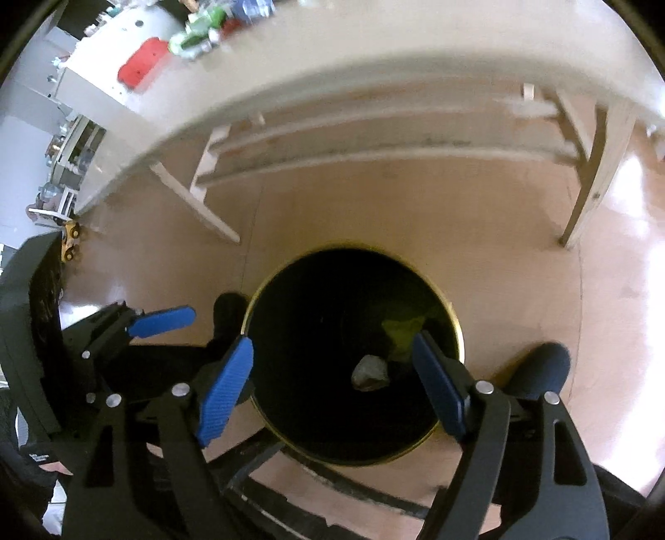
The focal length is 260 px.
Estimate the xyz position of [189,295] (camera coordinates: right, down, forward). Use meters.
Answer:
(-0.450, 0.073, 0.702)

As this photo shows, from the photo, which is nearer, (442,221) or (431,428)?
(431,428)

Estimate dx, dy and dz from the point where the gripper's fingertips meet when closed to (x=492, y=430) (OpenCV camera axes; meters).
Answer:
(0.043, 0.008, -0.079)

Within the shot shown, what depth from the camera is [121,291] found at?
93.5cm

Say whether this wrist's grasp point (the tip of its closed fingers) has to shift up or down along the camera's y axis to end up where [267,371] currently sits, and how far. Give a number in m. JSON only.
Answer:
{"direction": "down", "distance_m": 0.096}

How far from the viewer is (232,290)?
63.5 cm

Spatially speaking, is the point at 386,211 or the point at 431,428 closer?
the point at 431,428

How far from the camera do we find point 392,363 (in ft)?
1.39

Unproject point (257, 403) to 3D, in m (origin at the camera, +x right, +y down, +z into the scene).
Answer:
(-0.091, 0.158, 0.269)

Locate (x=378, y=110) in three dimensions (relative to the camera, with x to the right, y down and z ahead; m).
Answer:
(0.069, -0.250, 0.332)

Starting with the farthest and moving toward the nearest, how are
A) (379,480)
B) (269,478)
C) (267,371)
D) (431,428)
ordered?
(269,478) > (379,480) > (267,371) > (431,428)

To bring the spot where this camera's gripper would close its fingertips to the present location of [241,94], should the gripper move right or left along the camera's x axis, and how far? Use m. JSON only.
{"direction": "left", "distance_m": 0.044}

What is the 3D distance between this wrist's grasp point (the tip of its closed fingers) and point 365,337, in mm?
337

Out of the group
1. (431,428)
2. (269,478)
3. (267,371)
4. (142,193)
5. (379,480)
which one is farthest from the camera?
(142,193)

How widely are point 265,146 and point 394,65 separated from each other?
750mm

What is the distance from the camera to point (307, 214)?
60.0cm

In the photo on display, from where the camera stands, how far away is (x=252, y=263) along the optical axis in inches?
24.77

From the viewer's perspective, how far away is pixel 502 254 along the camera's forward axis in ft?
1.38

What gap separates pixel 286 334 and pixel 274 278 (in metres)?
0.11

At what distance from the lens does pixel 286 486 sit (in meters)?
0.46

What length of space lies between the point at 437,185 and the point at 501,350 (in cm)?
36.4

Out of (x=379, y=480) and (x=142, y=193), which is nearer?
(x=379, y=480)

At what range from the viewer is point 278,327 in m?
0.34

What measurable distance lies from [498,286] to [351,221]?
33.8cm

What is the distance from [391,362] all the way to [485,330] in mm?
188

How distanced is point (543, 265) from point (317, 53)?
0.53 meters

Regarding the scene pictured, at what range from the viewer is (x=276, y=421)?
0.889 ft
